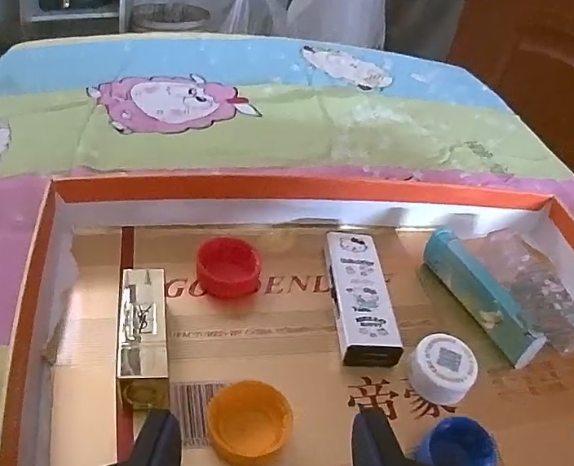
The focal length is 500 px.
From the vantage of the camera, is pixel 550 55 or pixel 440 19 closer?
pixel 550 55

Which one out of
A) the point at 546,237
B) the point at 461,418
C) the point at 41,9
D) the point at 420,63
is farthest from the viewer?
the point at 41,9

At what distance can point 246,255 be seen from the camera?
0.773 feet

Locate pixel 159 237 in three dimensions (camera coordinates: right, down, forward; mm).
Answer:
(-65, 2, 249)

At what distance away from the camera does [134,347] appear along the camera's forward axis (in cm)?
17.1

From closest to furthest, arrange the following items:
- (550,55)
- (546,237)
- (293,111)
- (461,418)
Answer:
(461,418) → (546,237) → (293,111) → (550,55)

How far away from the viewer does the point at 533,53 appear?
30.28 inches

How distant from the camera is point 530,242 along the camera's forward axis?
0.300 m

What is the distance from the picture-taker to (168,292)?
22.3 cm

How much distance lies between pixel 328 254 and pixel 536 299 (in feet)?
0.379

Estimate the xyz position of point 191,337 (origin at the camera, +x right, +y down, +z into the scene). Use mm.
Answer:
(-40, 44, 204)

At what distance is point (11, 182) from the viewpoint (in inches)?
10.68

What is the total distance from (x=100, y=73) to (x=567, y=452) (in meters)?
0.438

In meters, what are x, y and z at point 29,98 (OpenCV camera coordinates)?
(-0.206, -0.114, 0.360)

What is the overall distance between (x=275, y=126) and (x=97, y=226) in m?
0.166

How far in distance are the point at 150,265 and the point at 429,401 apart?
0.142 meters

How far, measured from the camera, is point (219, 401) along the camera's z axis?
0.552ft

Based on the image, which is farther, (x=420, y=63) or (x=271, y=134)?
(x=420, y=63)

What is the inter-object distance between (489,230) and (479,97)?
0.280 meters

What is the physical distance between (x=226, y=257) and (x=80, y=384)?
91 mm

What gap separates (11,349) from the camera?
150mm

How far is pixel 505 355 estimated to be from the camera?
0.736 ft

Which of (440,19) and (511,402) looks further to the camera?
(440,19)
